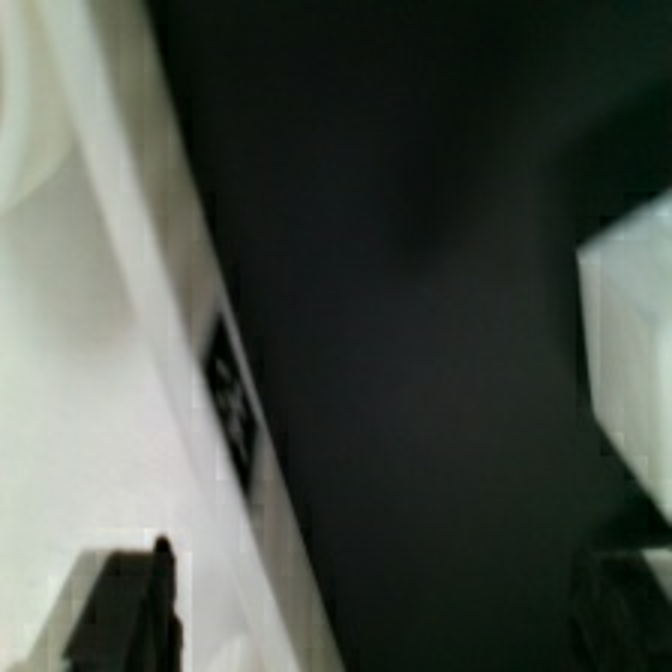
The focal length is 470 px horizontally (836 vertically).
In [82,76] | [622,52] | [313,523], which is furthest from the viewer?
[313,523]

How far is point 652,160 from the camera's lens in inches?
4.69

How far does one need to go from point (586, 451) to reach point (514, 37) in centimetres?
7.1

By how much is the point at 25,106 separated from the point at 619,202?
140 mm

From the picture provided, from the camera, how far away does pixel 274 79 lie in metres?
0.107

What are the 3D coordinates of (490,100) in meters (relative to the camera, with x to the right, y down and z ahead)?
(0.035, -0.031, 0.113)

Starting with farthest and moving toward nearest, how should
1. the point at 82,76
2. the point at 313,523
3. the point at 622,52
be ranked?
the point at 313,523 > the point at 622,52 > the point at 82,76

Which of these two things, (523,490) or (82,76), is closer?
(82,76)

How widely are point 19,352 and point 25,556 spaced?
33 millimetres

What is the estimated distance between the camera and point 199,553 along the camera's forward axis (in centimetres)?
13.1

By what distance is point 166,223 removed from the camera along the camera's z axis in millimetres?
95

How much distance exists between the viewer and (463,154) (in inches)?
4.52

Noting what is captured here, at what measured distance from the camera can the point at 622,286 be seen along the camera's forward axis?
111mm

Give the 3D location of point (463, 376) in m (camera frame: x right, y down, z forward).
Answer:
(0.033, 0.007, 0.128)

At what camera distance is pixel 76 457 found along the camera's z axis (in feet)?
0.398

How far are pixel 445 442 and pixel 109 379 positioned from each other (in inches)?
3.49

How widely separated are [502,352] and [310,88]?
0.064 metres

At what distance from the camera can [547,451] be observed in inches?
5.34

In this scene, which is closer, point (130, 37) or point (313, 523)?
point (130, 37)

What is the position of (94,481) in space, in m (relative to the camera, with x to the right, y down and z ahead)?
(-0.064, 0.022, 0.123)

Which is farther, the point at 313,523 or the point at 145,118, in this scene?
the point at 313,523

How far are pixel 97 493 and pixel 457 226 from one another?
0.100 metres

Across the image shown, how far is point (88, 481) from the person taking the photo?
0.404ft
